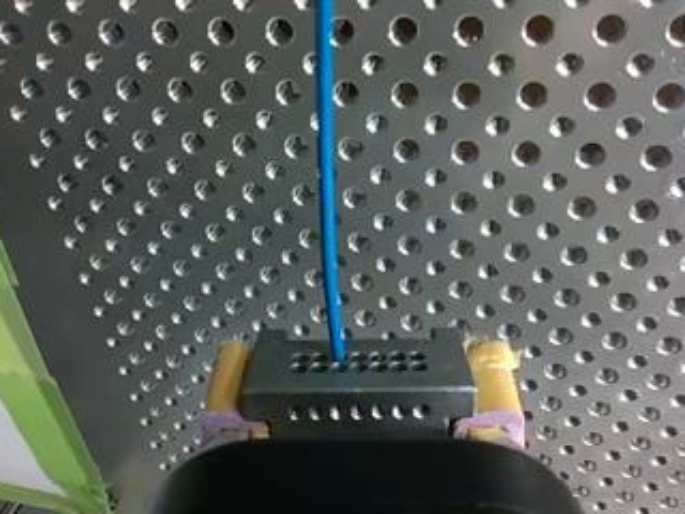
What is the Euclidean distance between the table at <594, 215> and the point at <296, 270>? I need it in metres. Roughly 0.117 metres.
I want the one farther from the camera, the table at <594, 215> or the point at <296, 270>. Farther: the point at <296, 270>
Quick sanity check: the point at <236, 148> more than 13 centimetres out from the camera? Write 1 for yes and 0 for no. 1
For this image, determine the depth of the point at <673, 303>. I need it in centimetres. Approximately 23.8 centimetres.
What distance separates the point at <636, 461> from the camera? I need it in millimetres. The point at <636, 461> sits about 289 millimetres away.
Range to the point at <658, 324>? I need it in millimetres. Depth: 243 millimetres.
